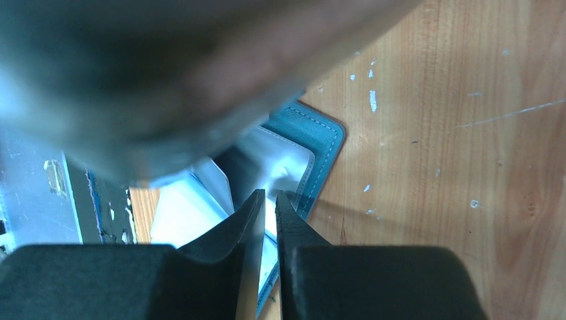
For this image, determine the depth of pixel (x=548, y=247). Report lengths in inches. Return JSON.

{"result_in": 3.8}

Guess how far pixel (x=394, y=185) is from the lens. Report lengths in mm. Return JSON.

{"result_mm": 121}

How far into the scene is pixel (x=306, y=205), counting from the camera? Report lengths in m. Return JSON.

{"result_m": 0.147}

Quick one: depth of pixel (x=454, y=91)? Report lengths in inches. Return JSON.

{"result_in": 4.0}

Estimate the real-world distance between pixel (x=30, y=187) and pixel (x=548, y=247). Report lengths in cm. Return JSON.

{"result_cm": 55.5}

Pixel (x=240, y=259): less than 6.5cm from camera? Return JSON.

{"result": false}

